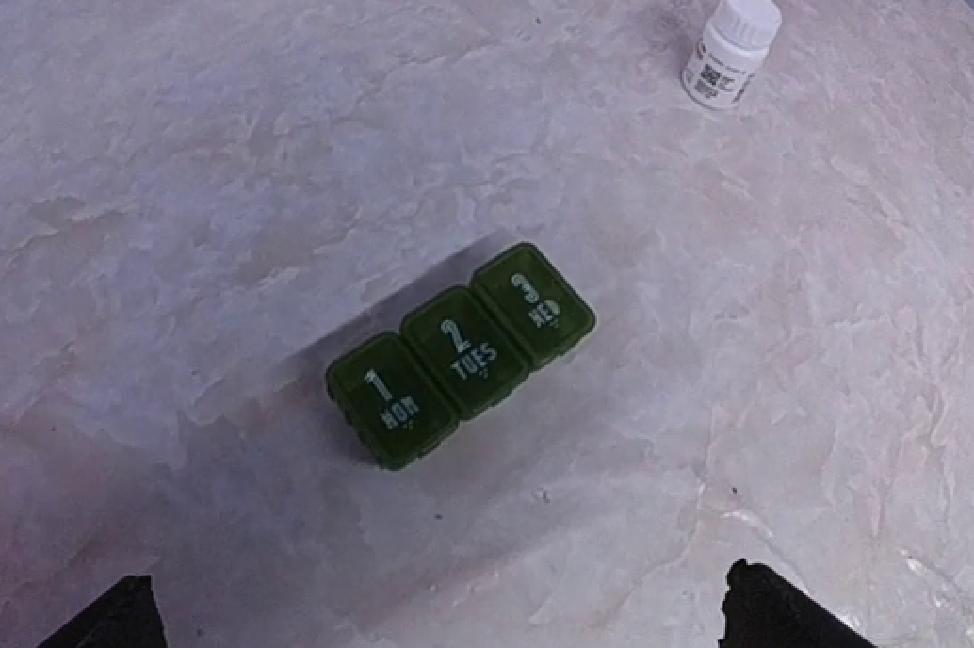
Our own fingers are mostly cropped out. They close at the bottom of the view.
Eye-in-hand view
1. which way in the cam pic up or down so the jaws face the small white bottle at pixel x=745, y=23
up
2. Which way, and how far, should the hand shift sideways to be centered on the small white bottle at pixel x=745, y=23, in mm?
137 millimetres to the right
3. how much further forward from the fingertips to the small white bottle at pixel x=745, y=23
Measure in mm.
about 220 millimetres
